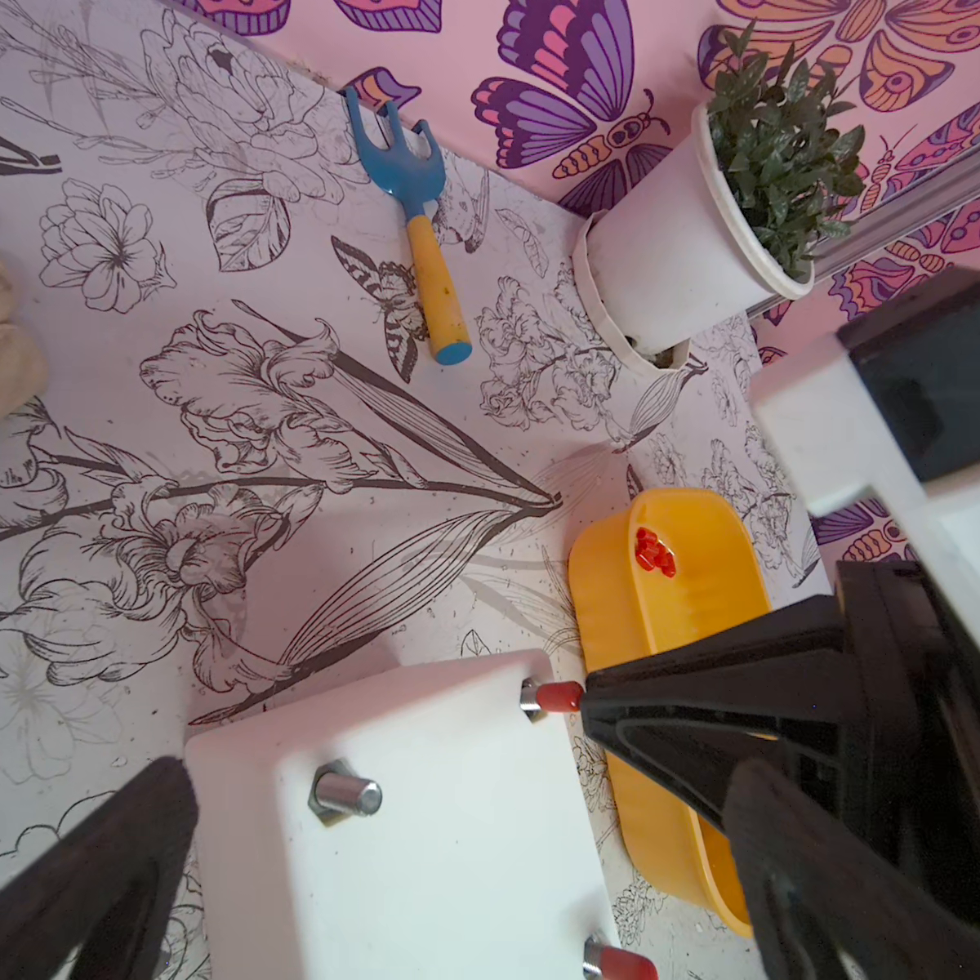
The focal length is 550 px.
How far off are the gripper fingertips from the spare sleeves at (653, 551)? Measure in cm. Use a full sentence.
The spare sleeves at (653, 551) sits 38.8 centimetres from the gripper's fingertips.
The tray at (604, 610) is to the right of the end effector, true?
Yes.
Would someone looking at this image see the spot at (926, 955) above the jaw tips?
No.
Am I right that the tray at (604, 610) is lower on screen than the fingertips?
No.
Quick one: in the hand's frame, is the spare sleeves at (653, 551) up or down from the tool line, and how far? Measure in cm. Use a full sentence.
The TCP, moving up or down in the tool frame to center on the spare sleeves at (653, 551), needs to go 16.4 centimetres down.
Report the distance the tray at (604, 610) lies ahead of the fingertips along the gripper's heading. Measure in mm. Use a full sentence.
Measured along the approach axis, the fingertips are short of the tray at (604, 610) by 217 millimetres.
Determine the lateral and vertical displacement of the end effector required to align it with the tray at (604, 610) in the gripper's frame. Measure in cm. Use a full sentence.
The sideways and vertical offset from the gripper's axis to the tray at (604, 610) is 9.1 centimetres right and 14.0 centimetres down.
